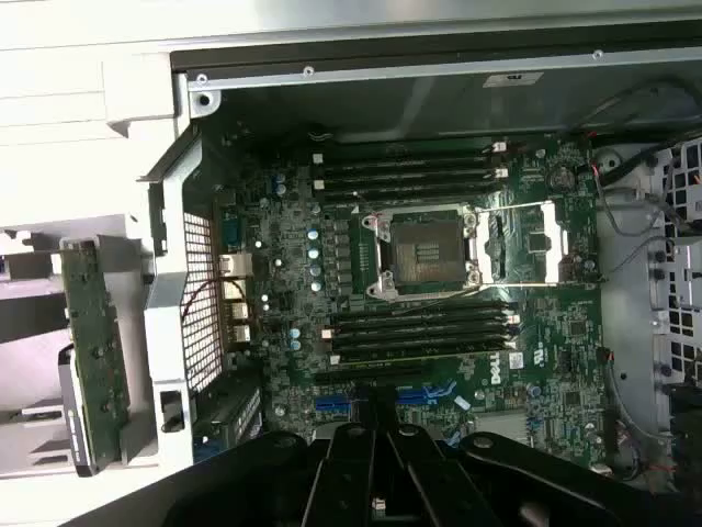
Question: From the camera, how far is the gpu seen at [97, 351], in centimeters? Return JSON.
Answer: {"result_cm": 30.7}

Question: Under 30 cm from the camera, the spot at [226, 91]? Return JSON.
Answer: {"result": true}

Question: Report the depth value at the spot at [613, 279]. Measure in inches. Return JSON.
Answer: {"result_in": 14.5}

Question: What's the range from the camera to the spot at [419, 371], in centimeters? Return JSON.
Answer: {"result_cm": 35.4}

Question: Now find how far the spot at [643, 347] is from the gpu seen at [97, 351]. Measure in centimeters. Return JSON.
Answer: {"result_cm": 44.2}

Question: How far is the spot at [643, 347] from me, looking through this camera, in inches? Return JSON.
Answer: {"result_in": 14.6}

